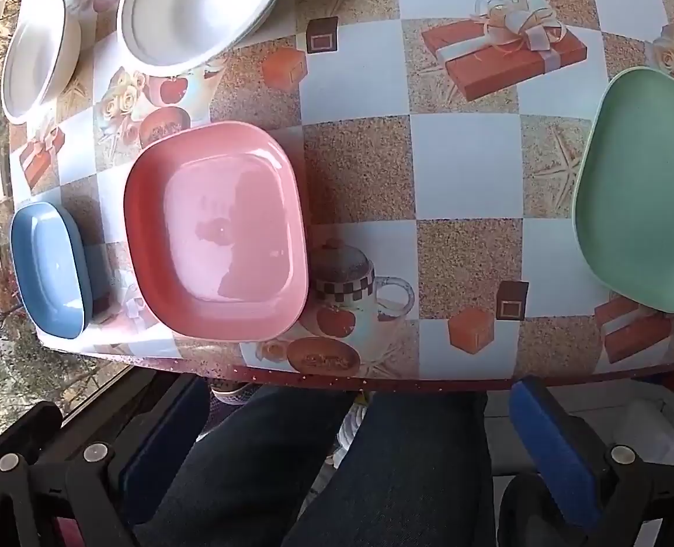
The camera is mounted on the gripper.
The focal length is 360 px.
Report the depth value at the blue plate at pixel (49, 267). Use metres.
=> 0.311 metres
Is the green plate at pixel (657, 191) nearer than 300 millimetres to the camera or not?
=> yes
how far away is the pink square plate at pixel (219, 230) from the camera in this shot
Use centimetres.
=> 25.2 centimetres
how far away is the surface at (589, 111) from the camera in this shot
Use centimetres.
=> 17.1 centimetres
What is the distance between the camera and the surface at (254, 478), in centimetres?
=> 31.0 centimetres
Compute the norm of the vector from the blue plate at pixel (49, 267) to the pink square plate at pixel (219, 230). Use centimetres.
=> 24.9 centimetres
